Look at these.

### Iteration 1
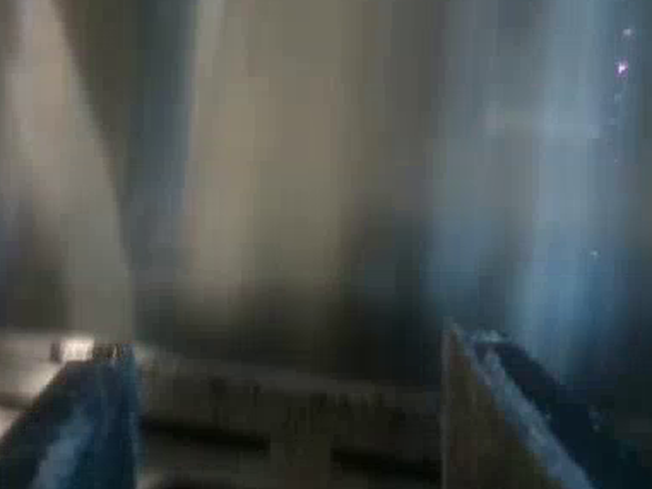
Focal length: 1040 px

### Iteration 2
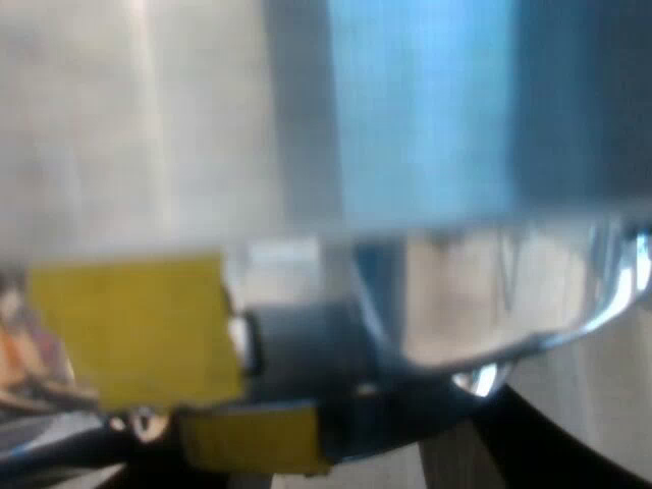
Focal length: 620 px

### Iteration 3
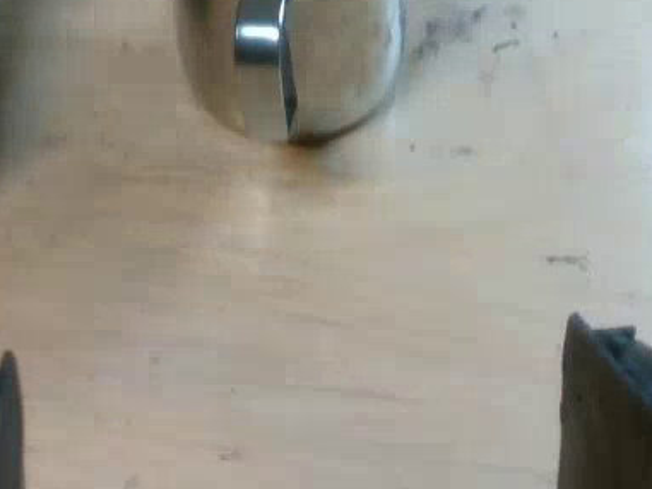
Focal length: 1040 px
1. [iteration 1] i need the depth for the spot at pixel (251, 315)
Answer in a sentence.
From the lens, the spot at pixel (251, 315) is about 9.0 inches away.
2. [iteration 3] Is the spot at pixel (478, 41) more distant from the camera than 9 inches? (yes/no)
Yes
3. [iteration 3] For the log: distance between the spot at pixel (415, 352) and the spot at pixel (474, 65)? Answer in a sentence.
The real-world distance between the spot at pixel (415, 352) and the spot at pixel (474, 65) is approximately 4.6 inches.
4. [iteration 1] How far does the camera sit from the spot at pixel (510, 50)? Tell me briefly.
The spot at pixel (510, 50) sits 7.7 inches from the camera.
